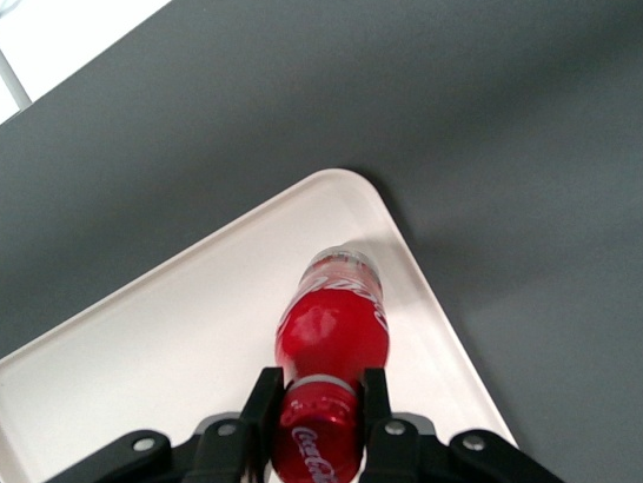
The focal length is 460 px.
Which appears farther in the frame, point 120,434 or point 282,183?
point 120,434

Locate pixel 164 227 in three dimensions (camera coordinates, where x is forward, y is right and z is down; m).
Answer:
(0.333, -0.113, -0.010)

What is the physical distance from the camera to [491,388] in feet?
0.980

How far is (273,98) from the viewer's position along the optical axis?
312mm

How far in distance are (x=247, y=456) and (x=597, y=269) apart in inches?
10.34

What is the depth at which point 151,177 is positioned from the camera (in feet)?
1.089

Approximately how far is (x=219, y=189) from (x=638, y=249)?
0.280 meters

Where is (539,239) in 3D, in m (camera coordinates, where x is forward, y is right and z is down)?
(0.287, 0.142, -0.001)

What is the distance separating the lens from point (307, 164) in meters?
0.311

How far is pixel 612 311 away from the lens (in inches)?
11.08

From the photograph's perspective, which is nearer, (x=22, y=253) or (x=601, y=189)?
(x=601, y=189)

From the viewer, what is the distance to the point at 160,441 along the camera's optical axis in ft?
0.352

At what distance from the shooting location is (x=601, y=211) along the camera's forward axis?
27.9 centimetres

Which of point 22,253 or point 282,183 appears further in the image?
point 22,253

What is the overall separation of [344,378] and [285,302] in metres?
0.174

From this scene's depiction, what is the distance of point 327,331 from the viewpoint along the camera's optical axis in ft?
0.535

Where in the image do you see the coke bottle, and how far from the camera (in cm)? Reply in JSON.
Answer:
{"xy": [331, 329], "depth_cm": 16.4}

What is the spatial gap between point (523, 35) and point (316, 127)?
14.5 centimetres

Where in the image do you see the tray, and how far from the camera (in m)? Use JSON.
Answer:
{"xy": [177, 356], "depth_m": 0.337}
